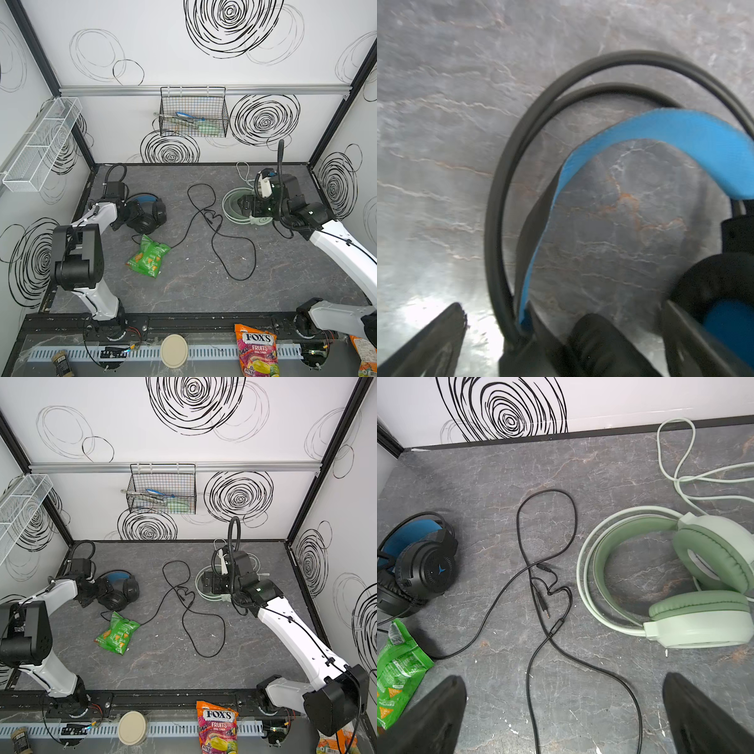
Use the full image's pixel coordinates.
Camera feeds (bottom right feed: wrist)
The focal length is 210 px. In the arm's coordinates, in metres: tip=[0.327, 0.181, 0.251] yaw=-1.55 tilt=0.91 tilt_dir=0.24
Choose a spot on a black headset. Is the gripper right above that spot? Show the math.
Black headset: at (423, 568)
Spot straight below the gripper: (605, 669)
Error right in the image ~ -0.280 m
Error up in the image ~ 0.145 m
Image right, in the arm's axes = (cos(yaw), sin(yaw)) = (cos(-1.55), sin(-1.55)) = (0.021, -1.000)
Image up, in the arm's axes = (-sin(yaw), cos(yaw)) = (1.000, 0.021)
Move = error right * image right + error up * image up = -0.280 * (0.021, -1.000) + 0.145 * (1.000, 0.021) = (0.139, 0.283) m
New position = tip + move = (0.327, 0.181) + (0.139, 0.283) = (0.466, 0.464) m
Distance to move = sqrt(0.139**2 + 0.283**2) = 0.315 m
Lined up (within 0.02 m)? 0.315 >= 0.02, so no
